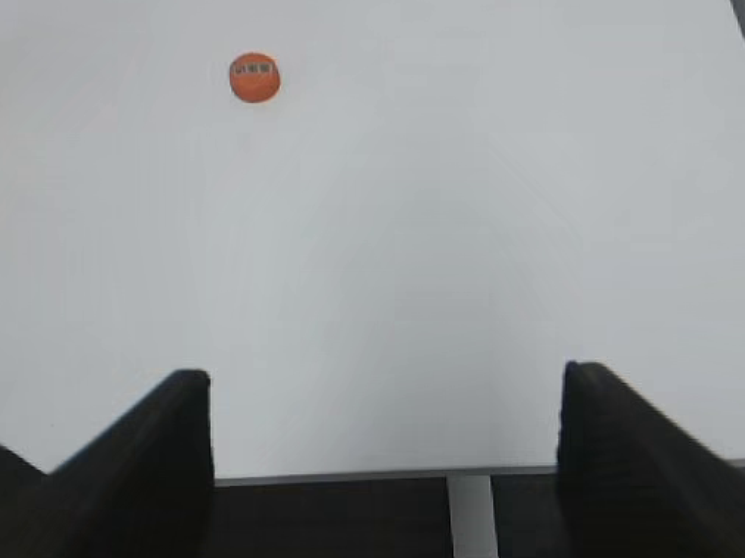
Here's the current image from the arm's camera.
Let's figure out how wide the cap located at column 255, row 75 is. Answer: around 3.1 cm
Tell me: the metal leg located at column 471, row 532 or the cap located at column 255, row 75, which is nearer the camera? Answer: the cap
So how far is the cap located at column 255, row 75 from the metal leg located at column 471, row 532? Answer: around 73.8 cm
